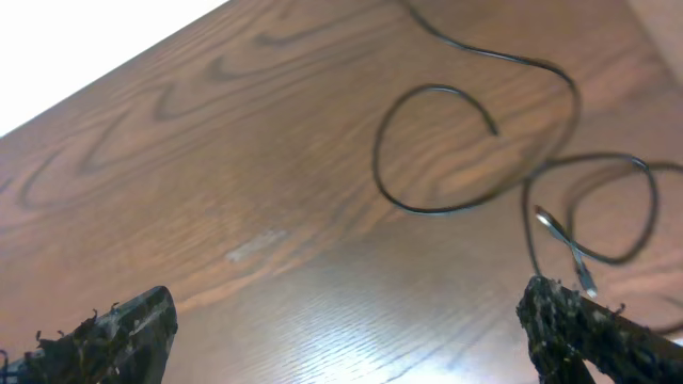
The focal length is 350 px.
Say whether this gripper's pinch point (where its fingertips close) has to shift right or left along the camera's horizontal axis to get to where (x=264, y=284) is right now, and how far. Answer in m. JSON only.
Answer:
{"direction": "left", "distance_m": 0.091}

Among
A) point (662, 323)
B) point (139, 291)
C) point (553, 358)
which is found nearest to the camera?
point (553, 358)

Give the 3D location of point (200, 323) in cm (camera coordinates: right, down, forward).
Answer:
(-17.6, 17.0, 43.8)

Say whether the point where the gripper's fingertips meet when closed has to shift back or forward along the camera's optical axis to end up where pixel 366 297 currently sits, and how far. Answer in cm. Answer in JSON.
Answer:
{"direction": "forward", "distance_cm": 31.1}

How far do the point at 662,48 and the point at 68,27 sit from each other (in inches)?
25.66

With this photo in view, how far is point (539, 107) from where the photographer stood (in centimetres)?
38.6

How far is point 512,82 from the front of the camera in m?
0.392

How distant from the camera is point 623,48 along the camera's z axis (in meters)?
0.375

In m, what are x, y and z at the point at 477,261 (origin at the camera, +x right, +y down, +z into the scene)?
(0.157, 0.080, 0.388)

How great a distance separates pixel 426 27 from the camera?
41.1 cm

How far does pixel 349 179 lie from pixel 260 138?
0.125 meters

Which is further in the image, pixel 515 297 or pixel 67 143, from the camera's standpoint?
pixel 67 143

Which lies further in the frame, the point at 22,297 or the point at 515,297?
the point at 22,297

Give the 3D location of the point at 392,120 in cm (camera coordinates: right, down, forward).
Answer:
(6.4, -8.4, 41.2)

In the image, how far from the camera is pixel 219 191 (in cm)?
44.3

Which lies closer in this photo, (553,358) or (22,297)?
(553,358)

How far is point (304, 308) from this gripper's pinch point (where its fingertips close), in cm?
34.2

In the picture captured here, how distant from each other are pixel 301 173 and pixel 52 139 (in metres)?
0.369

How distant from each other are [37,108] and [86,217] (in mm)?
169

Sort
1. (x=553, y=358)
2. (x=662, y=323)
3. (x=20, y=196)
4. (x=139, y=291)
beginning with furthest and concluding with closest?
1. (x=20, y=196)
2. (x=139, y=291)
3. (x=662, y=323)
4. (x=553, y=358)

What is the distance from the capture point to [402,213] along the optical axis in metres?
0.404

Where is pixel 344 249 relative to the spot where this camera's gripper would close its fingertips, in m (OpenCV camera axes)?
(0.007, 0.035, 0.319)

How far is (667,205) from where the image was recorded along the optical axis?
36.1cm

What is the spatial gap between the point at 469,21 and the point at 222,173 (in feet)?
1.153

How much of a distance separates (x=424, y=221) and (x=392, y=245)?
0.047 m

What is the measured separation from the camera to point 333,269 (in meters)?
0.414

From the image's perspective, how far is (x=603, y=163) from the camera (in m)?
0.372
